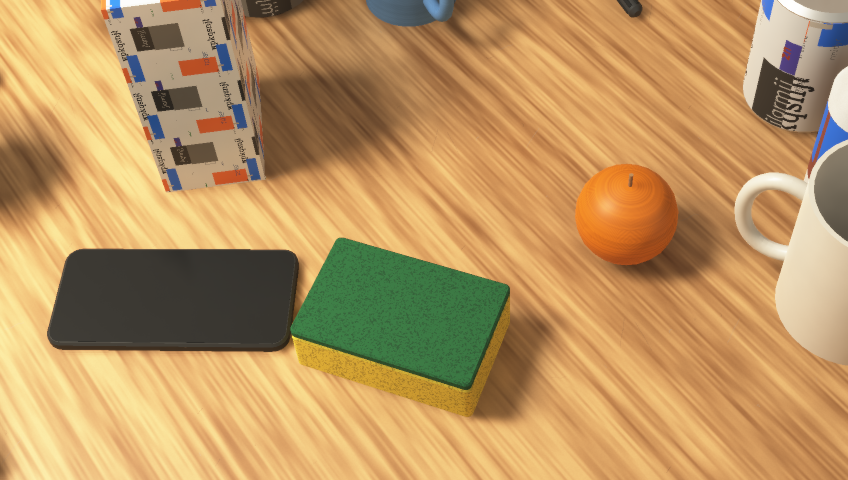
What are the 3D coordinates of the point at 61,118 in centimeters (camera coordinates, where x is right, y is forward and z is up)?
(-25.8, 89.8, 8.7)

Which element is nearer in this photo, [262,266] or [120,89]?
[262,266]

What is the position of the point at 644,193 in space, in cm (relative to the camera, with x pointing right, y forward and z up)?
(13.3, 75.8, 2.8)

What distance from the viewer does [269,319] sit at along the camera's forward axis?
2.553 ft

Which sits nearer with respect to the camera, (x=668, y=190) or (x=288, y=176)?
(x=668, y=190)

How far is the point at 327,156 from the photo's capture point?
2.833 feet

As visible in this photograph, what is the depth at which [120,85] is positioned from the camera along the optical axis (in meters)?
0.913

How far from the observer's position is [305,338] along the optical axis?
735mm

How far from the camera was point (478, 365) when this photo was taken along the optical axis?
0.716 m

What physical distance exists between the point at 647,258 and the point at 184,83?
0.995ft

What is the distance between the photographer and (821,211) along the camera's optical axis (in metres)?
0.756

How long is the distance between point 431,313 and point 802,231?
215mm

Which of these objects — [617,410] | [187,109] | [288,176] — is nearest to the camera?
[617,410]

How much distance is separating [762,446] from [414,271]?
0.739 feet

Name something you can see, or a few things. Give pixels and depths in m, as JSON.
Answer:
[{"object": "sponge", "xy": [402, 325], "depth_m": 0.734}]

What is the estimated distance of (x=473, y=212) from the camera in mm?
828

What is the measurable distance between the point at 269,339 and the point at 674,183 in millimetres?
285

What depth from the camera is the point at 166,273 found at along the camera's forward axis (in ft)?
2.634
